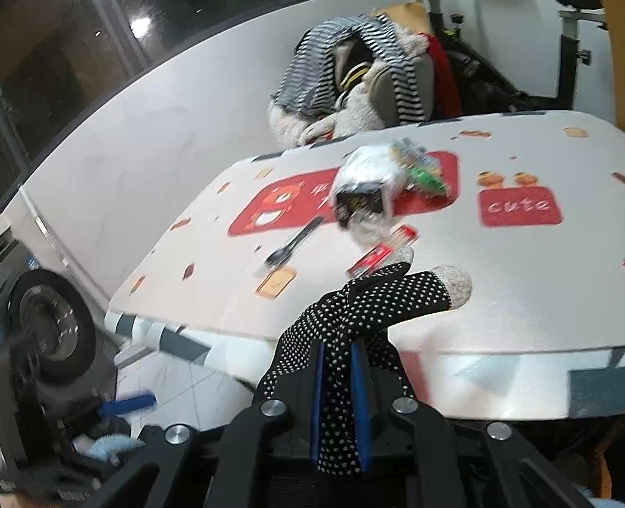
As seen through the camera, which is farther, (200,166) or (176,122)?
(200,166)

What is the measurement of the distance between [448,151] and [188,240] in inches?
19.77

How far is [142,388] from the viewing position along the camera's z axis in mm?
1062

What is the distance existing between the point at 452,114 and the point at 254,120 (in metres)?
0.795

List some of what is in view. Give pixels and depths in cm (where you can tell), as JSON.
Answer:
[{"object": "table", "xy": [509, 273], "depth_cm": 22.1}, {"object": "black dotted glove", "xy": [375, 303], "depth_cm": 12.9}, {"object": "exercise bike", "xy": [568, 58]}, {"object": "washing machine", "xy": [47, 323]}, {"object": "black fork", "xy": [293, 246], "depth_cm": 39.4}, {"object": "red packet", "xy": [375, 258], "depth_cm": 30.1}]

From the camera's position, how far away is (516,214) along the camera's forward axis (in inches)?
10.51

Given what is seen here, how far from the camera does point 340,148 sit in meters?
0.627

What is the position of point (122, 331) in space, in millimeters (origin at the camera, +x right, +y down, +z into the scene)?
(-342, 131, 456)

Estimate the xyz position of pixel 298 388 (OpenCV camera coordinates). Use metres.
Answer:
(-0.005, 0.043, 0.092)

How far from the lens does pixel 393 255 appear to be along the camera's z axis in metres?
0.296

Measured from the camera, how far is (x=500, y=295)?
21.1 cm

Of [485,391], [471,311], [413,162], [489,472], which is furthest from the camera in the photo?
[413,162]

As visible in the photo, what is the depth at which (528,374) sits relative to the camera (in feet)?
0.514

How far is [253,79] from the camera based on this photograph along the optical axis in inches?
44.36

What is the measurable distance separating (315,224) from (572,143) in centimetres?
42.4

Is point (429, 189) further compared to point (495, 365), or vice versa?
point (429, 189)

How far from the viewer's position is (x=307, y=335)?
13.0 cm
